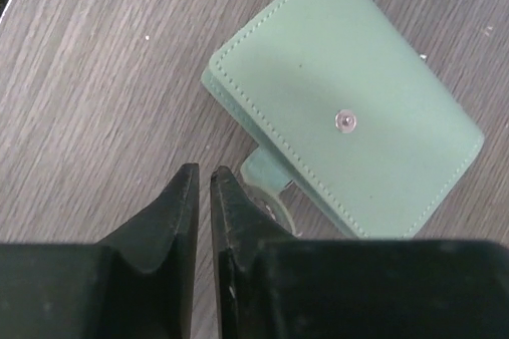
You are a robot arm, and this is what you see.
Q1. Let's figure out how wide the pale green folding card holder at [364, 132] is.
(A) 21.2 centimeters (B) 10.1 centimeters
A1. B

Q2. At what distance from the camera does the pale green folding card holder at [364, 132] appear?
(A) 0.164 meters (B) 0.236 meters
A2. A

